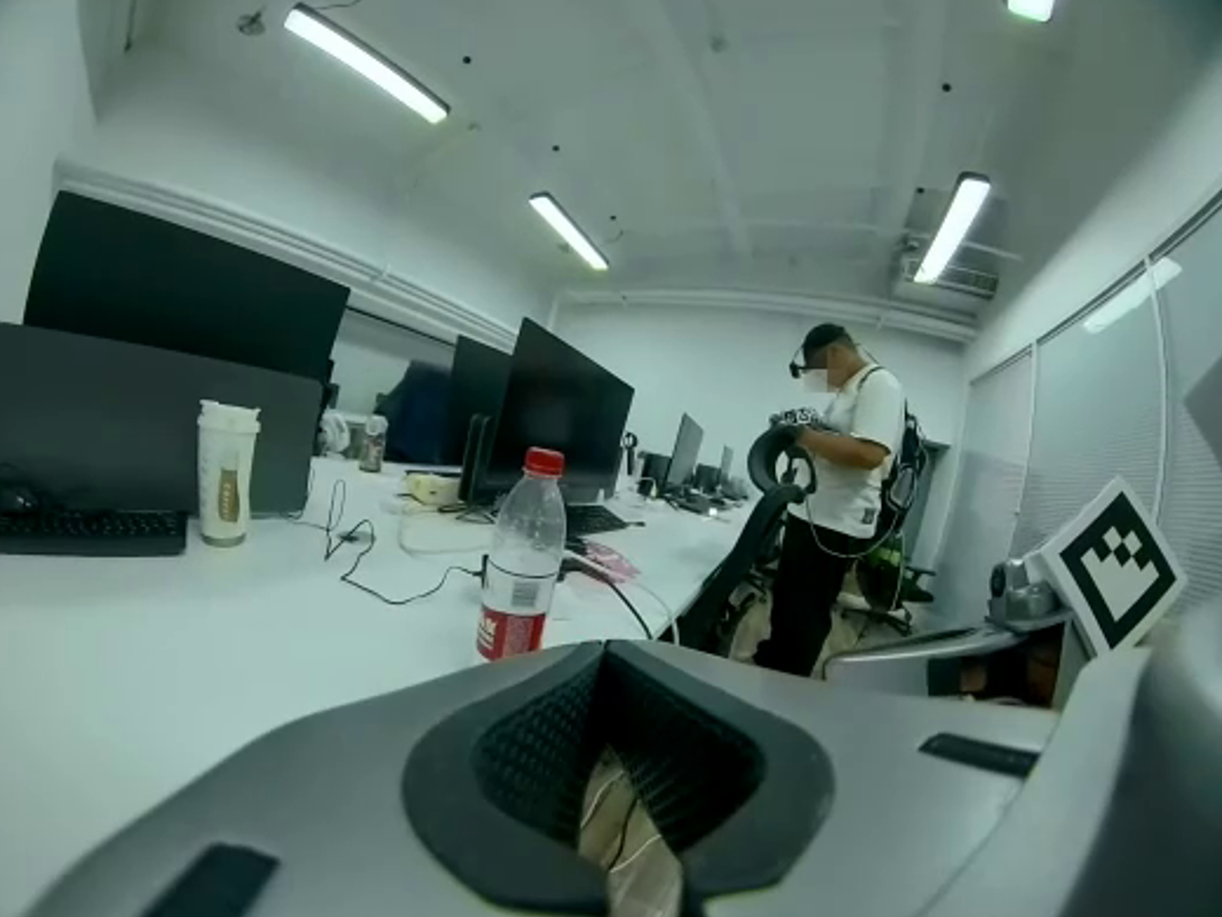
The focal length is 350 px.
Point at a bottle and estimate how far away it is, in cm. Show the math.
Position in the image: (522, 560)
Opposite edges: (491, 548), (560, 563)
Size in pixels = √((560 - 491)² + (563 - 548)²) = 71 px
True size ≈ 6.0 cm
Distance from the camera = focal length · true size / size in pixels = 350 · 6.0 / 71 = 29.6 cm
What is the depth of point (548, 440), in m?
0.859
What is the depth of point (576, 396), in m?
0.905
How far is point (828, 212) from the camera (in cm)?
232.7
